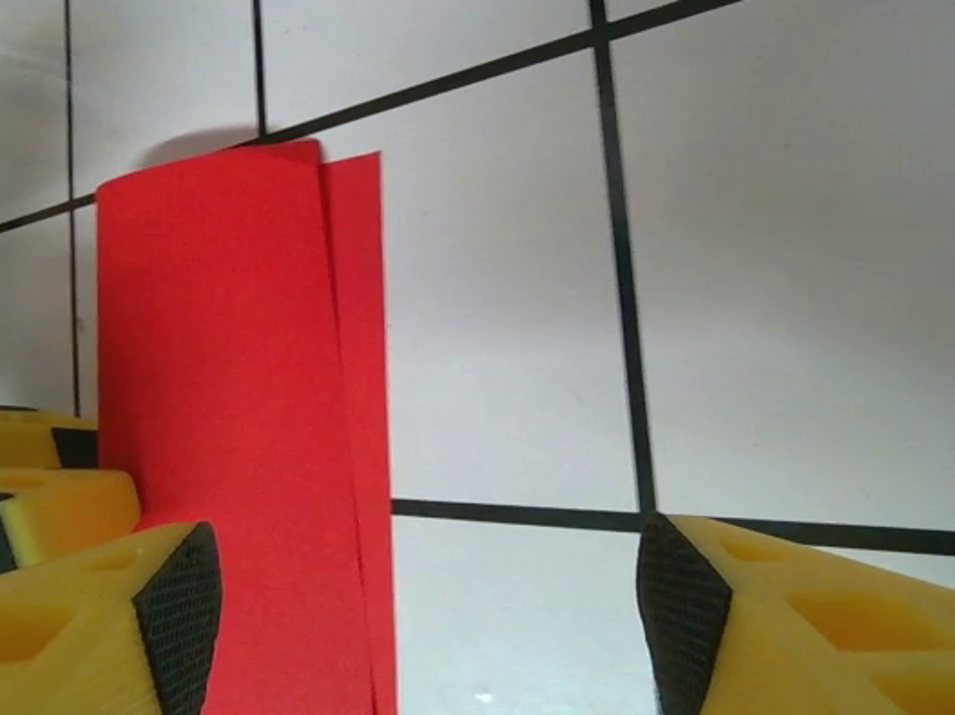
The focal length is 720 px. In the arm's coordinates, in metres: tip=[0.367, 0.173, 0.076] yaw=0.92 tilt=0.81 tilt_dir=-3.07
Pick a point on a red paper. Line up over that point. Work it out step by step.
Red paper: at (221, 381)
Going straight down, the gripper lands at: (606, 487)
Offset right in the picture ≈ -0.105 m
Offset up in the picture ≈ 0.023 m
Picture right, in the arm's axes = (cos(yaw), sin(yaw)) = (cos(0.92), sin(0.92)) = (0.606, 0.796)
Picture up, in the arm's axes = (-sin(yaw), cos(yaw)) = (-0.796, 0.606)
Move = offset right × picture right + offset up × picture up = -0.105 × (0.606, 0.796) + 0.023 × (-0.796, 0.606) = (-0.082, -0.070) m
Goal = tip + move = (0.367, 0.173) + (-0.082, -0.070) = (0.285, 0.103) m
Length of the move = √((-0.082)² + (-0.070)²) = 0.108 m
Lined up to begin with (within 0.02 m)? 0.108 ≥ 0.02, so no
